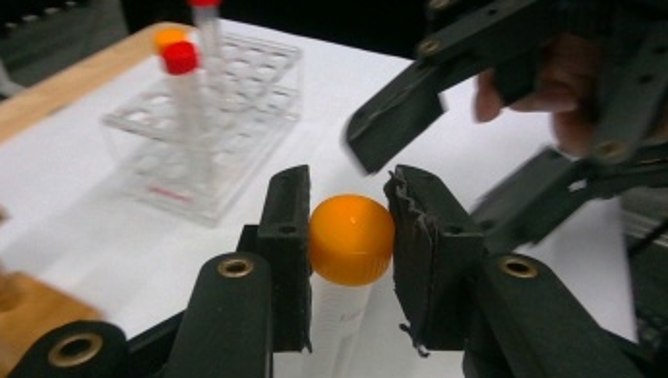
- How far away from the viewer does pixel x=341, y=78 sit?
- 47.4 cm
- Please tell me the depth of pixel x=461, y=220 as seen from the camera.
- 7.9 cm
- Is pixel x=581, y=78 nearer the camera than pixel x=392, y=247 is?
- no
